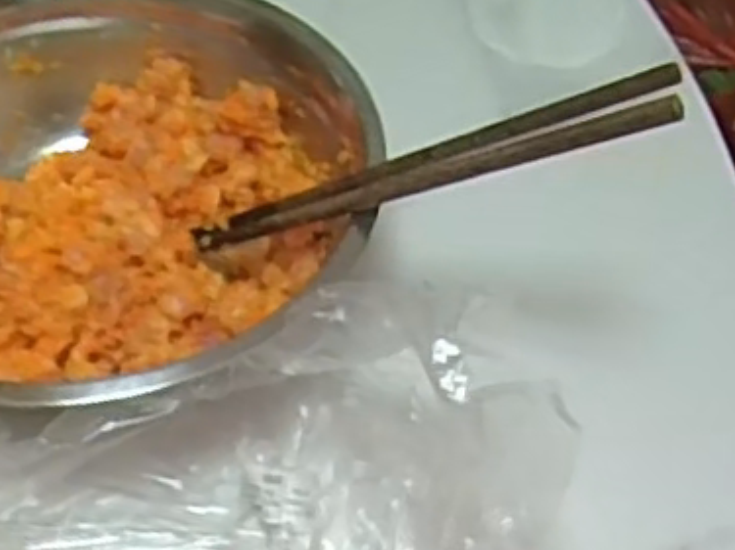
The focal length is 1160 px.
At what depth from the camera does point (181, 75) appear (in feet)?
1.753

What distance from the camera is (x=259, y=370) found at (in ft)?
1.302

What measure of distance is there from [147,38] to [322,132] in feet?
0.321

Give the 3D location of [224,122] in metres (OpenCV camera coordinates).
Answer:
(-0.063, -0.068, 0.516)

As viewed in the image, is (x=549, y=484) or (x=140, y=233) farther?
(x=140, y=233)

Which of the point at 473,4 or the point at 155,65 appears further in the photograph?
the point at 473,4

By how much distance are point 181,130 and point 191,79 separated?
0.041 m

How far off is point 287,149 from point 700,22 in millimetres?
968

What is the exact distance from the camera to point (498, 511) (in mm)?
366

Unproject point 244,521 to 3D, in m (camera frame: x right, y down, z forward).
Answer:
(-0.045, 0.090, 0.425)

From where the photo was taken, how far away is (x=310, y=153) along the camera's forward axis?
0.513m

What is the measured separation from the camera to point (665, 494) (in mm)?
442

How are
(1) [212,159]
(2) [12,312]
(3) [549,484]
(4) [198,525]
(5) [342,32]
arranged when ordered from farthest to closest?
(5) [342,32]
(1) [212,159]
(2) [12,312]
(4) [198,525]
(3) [549,484]

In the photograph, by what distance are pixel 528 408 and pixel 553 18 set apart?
0.356m

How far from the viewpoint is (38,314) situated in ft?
1.500

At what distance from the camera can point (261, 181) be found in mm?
511

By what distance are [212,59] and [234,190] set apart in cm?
7.1

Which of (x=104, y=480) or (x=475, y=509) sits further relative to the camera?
(x=104, y=480)

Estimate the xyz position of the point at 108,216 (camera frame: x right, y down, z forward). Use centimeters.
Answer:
(-10.7, -2.4, 48.3)

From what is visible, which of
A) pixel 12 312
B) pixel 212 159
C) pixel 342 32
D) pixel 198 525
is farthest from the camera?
pixel 342 32

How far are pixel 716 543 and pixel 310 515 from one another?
15.2 centimetres

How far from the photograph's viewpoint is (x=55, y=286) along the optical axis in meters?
0.460

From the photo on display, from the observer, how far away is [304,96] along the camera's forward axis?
508 millimetres
